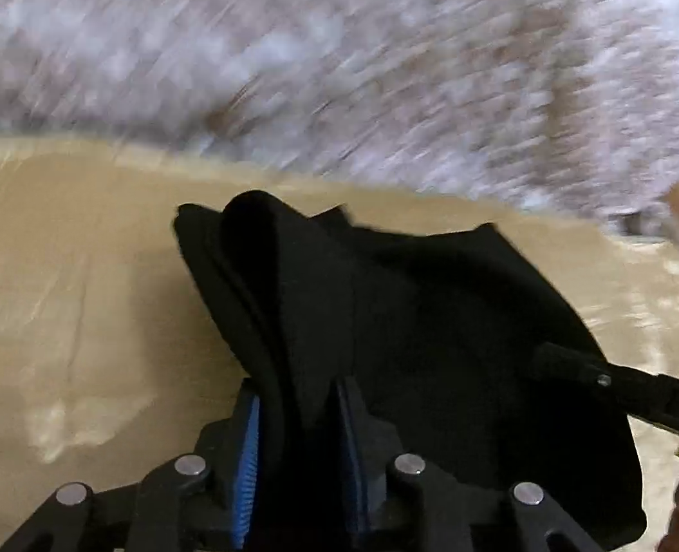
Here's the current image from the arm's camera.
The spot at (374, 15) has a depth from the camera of 26 cm.
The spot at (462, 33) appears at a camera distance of 29 cm.
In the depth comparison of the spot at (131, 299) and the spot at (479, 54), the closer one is the spot at (131, 299).
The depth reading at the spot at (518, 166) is 46 cm.
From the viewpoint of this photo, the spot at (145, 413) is 14 cm away.
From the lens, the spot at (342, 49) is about 27 cm away.
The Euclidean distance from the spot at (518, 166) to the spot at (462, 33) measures 22 cm.
